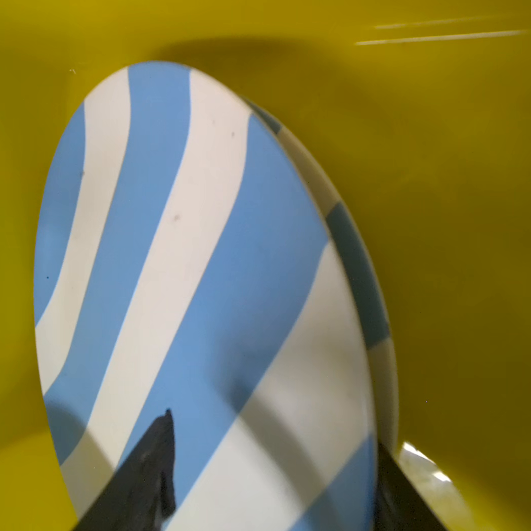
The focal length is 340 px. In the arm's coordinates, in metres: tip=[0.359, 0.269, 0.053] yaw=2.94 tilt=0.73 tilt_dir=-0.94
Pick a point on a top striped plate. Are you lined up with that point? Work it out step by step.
Top striped plate: pixel (198, 256)
Spot straight below the gripper: (250, 432)
Gap right in the picture ≈ -0.023 m
Gap up in the picture ≈ 0.045 m
Picture right, in the arm's axes = (cos(yaw), sin(yaw)) = (cos(2.94), sin(2.94)) = (-0.980, 0.200)
Picture up, in the arm's axes = (-sin(yaw), cos(yaw)) = (-0.200, -0.980)
Move = gap right * picture right + gap up * picture up = -0.023 * (-0.980, 0.200) + 0.045 * (-0.200, -0.980) = (0.014, -0.049) m
New position = tip + move = (0.359, 0.269) + (0.014, -0.049) = (0.373, 0.220) m
Distance to move = sqrt(0.014^2 + (-0.049)^2) = 0.051 m
Lined up (within 0.02 m)? 0.051 >= 0.02, so no
